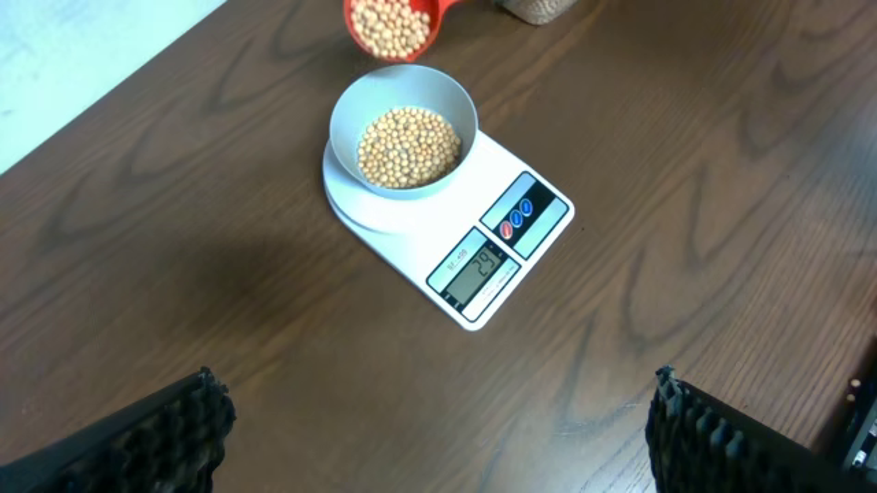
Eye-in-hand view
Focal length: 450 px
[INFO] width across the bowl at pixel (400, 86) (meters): 0.119
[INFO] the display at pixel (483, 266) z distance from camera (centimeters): 39.2
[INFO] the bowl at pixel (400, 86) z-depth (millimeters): 397
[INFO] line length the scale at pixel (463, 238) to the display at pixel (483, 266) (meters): 0.030
